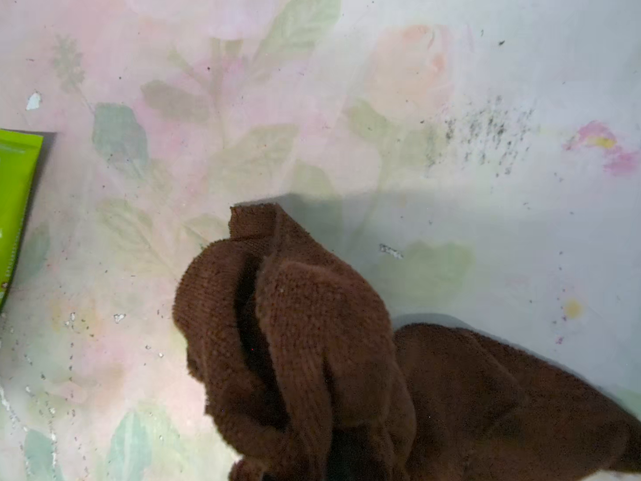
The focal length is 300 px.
Can you tell me whether the spot at pixel (x=632, y=435) or the spot at pixel (x=54, y=253) is closer to the camera?
Options: the spot at pixel (x=54, y=253) | the spot at pixel (x=632, y=435)
Answer: the spot at pixel (x=632, y=435)
Taking 11 centimetres as the threshold, is the spot at pixel (x=398, y=294) beyond it from the camera?
Options: Yes | No
Answer: Yes
What's the distance from my viewpoint to the spot at pixel (x=11, y=121)?
Options: 3.7 centimetres | 8.1 centimetres | 17.7 centimetres | 1.7 centimetres
Answer: 17.7 centimetres
